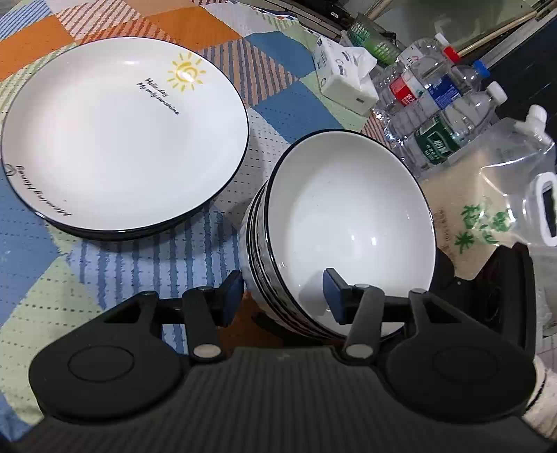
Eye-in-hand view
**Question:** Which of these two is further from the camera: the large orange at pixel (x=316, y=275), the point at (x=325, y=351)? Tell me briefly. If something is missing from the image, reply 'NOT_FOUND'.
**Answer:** NOT_FOUND

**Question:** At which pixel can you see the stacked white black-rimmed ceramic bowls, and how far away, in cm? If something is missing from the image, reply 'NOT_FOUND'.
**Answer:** (x=348, y=223), 18.8 centimeters

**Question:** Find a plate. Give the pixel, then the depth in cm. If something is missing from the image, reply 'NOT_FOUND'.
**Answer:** (x=104, y=146), 16.2 centimeters

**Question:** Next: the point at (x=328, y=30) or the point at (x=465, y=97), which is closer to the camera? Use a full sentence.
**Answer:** Comparing the point at (x=328, y=30) and the point at (x=465, y=97), the smaller distance from the camera belongs to the point at (x=465, y=97).

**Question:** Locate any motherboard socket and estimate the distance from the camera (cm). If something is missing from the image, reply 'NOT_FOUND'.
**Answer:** NOT_FOUND

